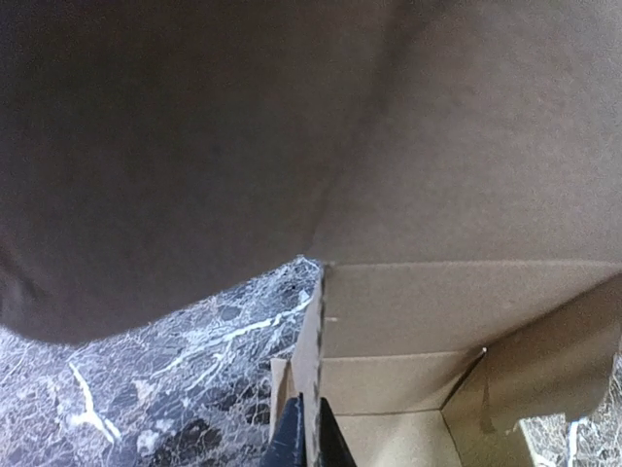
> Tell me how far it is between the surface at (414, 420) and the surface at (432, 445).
21mm.
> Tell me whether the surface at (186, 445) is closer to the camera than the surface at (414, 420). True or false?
True.
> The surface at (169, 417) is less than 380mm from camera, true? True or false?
True.
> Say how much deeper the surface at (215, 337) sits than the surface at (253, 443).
59mm.
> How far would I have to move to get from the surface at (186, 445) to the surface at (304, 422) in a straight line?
122mm.
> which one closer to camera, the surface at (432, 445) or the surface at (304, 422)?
The surface at (304, 422).
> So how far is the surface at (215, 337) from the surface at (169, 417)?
67mm.
